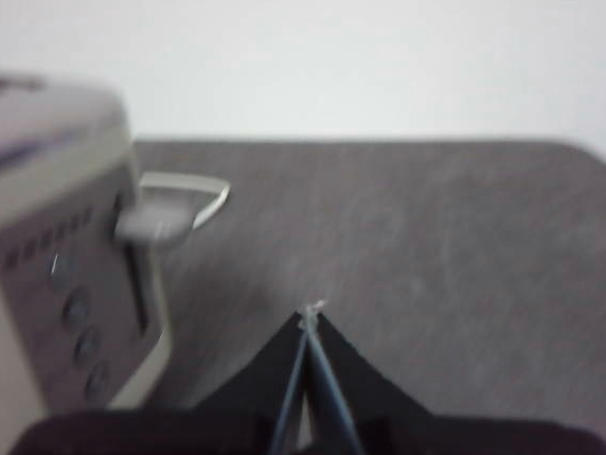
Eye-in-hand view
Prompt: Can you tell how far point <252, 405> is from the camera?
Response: 3.2 in

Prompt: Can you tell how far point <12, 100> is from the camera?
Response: 8.1 in

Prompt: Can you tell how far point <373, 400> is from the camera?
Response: 3.3 in

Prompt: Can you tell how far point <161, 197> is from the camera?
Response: 21.5 in

